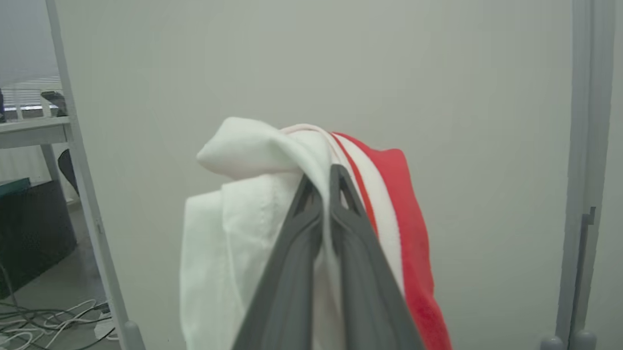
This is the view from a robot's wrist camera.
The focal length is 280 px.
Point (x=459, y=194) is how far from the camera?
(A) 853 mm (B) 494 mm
B
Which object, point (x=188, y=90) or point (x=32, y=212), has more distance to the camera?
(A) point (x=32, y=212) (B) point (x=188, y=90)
A
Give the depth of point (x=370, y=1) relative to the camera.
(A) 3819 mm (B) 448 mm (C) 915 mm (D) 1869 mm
B
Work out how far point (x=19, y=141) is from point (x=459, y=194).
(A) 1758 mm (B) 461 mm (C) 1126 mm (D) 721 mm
C
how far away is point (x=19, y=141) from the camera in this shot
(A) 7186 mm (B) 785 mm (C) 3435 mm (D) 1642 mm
B
